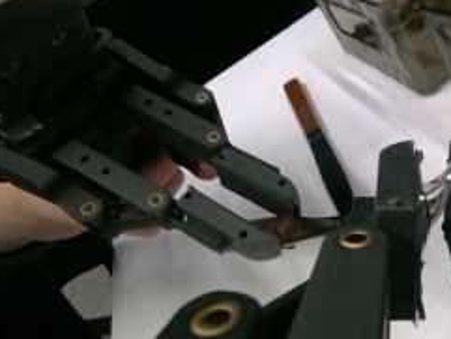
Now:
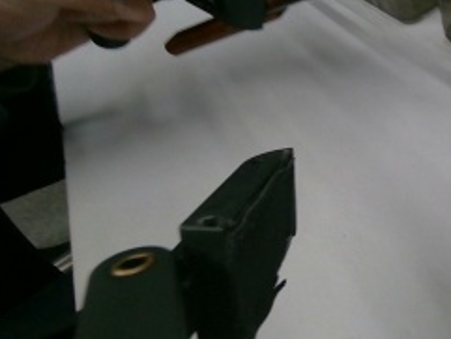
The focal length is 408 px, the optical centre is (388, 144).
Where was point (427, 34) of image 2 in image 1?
[444, 106]
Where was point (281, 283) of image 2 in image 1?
out of view
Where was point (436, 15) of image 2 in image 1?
out of view
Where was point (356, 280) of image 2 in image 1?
out of view
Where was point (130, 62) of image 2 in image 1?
hidden
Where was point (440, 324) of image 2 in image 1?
out of view
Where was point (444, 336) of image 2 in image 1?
out of view
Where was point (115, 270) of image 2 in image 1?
on the gripper
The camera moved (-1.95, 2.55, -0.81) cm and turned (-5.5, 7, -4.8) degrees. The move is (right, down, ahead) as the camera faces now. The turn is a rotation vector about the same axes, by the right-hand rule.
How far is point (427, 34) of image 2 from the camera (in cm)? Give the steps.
Same point in image 1: (444, 106)
Lens distortion: small
Without the rotation = (444, 106) rotated by (5.5, -7, 4.8) degrees = (399, 69)
Disparity in y = 69 - 34 = 35 px
Pixels from centre = 69 - 144 = -75 px
Depth = (focal length × move down - pixels from centre × move ahead) / disparity = (408 × 2.55 - (-75) × (-0.81)) / 35 = (1040.4 - 60.75) / 35 = 979.65 / 35 = 28.0 cm
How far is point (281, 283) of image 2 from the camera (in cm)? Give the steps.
Same point in image 1: out of view, so can't triangulate
Estimated depth ≈ 18.5 cm
